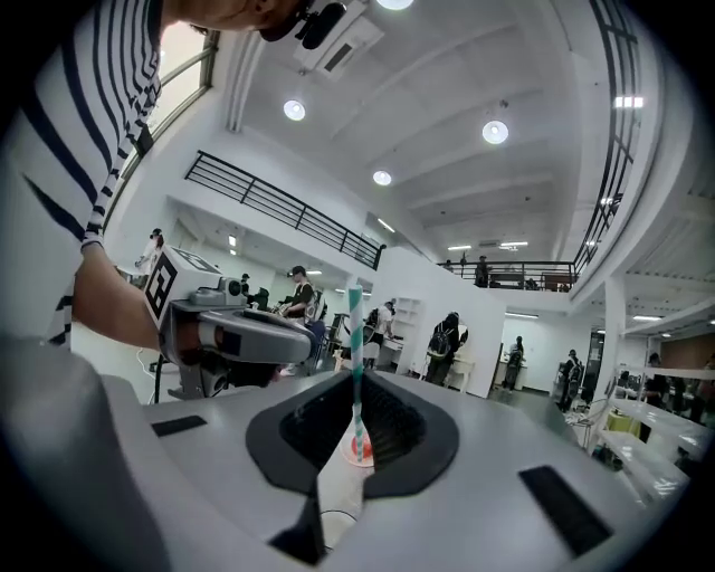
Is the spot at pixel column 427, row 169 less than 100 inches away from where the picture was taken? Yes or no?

no

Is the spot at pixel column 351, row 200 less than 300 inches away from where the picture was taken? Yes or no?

yes

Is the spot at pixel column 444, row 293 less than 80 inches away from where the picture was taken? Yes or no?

no

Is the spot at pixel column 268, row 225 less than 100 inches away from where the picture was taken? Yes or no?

no

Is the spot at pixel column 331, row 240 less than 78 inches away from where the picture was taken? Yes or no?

no

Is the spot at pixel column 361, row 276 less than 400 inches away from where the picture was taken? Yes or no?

yes

